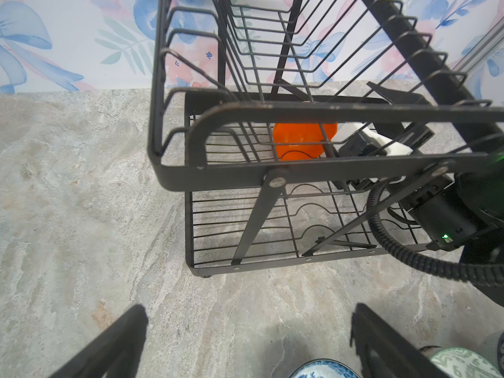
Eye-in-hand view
The patterned bowl seen at 459,363 — how much sideways and how much up or down to line up? No need to be exact. Answer in a sentence.
Answer:
It needs 24 cm to the right and 18 cm down.
How big a vertical shift, in the gripper's frame, aims the gripper at the dish rack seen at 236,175? No need to be exact. Answer in a sentence.
Answer:
Shift 5 cm up to line up.
What depth does the camera see the dish rack at? No need to be exact. Tell me briefly.
Answer:
10 cm, roughly.
would 3.1 cm of forward travel leave the gripper short of the patterned bowl seen at 459,363
Reply YES or NO.
Answer:
YES
